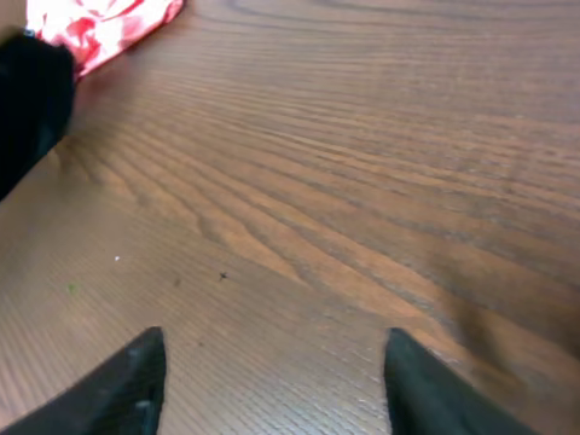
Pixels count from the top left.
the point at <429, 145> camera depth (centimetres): 22.6
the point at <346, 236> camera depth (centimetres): 22.4
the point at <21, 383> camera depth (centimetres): 29.2
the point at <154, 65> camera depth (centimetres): 42.8
